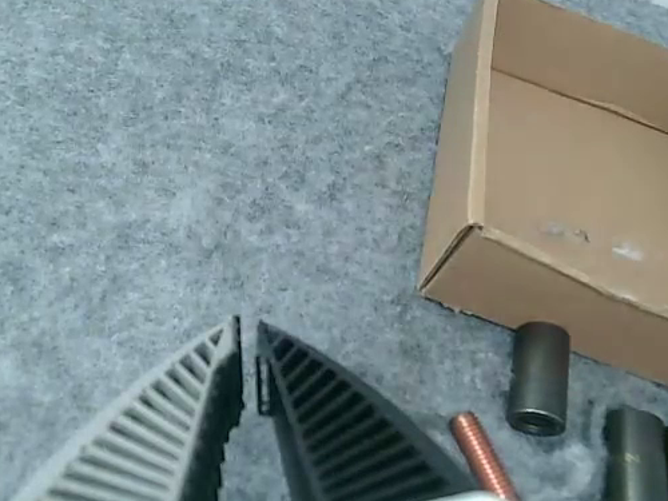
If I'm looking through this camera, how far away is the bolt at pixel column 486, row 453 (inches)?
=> Around 7.6in.
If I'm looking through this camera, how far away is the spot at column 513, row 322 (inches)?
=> Around 9.1in.
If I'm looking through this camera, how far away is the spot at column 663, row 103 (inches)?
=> Around 13.8in.
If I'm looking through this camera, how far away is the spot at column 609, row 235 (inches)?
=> Around 11.8in.
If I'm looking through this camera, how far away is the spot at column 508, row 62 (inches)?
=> Around 13.8in.
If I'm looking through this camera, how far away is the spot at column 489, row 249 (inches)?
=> Around 8.1in.
